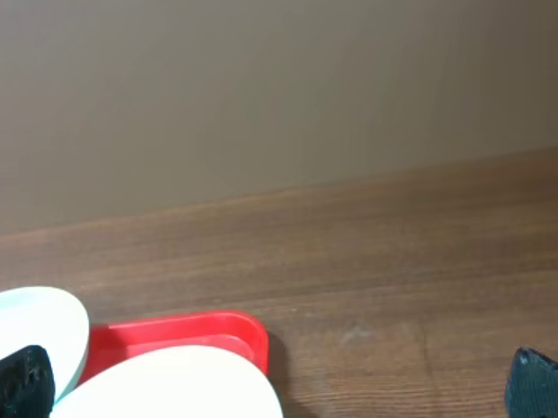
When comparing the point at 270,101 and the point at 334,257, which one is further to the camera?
the point at 270,101

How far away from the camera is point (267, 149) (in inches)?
23.64

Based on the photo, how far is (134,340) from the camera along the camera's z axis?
39.7 cm

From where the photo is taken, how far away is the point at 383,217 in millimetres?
513

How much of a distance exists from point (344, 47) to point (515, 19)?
0.627 feet

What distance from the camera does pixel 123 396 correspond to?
0.322 metres

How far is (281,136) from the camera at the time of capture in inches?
23.28

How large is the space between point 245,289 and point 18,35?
0.402m

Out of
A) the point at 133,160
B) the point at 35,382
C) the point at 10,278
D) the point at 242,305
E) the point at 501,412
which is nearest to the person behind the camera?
the point at 35,382

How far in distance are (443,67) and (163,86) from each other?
0.332m

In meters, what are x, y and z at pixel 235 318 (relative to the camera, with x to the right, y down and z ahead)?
(-0.035, 0.088, 0.383)

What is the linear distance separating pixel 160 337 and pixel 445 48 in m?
0.433

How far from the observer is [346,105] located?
57.1 centimetres

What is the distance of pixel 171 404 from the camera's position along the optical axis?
0.317m

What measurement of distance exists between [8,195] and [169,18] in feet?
1.101

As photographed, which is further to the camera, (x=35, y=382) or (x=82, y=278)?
(x=82, y=278)

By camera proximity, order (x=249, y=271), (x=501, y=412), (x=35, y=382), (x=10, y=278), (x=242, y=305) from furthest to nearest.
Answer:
(x=10, y=278) → (x=249, y=271) → (x=242, y=305) → (x=501, y=412) → (x=35, y=382)

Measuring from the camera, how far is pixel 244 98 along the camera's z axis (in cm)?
57.1

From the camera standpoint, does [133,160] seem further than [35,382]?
Yes

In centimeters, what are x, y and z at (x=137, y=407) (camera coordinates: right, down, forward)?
(-9.5, 13.3, 32.0)

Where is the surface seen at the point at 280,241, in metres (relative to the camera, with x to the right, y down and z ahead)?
(0.002, 0.034, 0.510)

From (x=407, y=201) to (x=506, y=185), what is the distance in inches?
4.36

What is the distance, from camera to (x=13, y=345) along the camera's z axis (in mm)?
404
